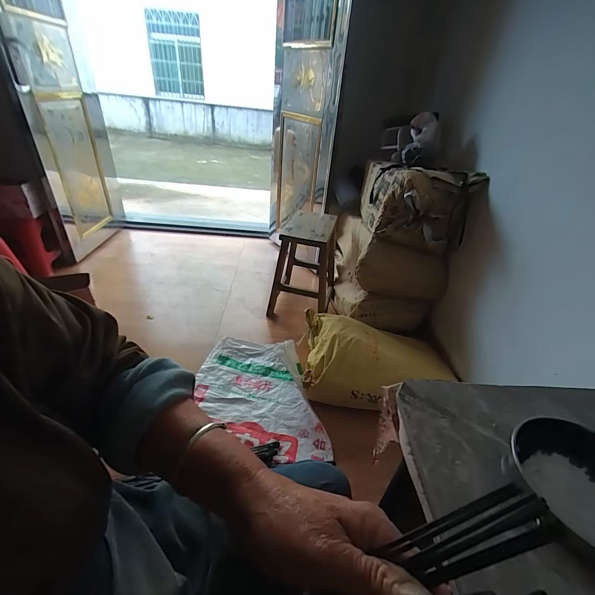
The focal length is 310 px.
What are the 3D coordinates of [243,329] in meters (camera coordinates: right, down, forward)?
(-0.289, 0.173, 1.696)

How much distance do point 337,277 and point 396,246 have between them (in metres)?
0.601

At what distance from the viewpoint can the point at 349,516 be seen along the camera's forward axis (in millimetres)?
186

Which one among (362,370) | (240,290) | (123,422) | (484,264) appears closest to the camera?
(123,422)

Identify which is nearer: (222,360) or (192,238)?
(222,360)

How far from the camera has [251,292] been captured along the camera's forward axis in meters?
2.028

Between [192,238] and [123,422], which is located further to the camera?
[192,238]

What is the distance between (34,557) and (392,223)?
4.671ft

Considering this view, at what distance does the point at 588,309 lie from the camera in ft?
4.634

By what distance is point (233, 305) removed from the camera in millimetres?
1903

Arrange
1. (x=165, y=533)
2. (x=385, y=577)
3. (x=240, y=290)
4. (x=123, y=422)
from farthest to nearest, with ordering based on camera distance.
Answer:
(x=240, y=290)
(x=165, y=533)
(x=123, y=422)
(x=385, y=577)

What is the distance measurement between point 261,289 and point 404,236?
3.248 feet

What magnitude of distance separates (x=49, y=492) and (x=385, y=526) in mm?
198

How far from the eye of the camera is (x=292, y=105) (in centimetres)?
198.9

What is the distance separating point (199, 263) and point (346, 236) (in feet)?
3.658

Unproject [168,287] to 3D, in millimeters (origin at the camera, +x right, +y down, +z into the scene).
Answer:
(-840, -65, 2044)

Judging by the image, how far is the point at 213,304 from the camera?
1927 millimetres

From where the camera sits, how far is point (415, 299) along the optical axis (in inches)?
61.52

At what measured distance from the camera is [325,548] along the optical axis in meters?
0.169

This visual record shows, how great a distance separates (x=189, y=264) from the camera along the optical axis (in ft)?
7.619

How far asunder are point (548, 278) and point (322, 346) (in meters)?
1.186

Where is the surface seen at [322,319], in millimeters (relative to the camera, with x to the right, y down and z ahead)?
(117, 102, 1467)

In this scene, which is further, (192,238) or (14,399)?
(192,238)
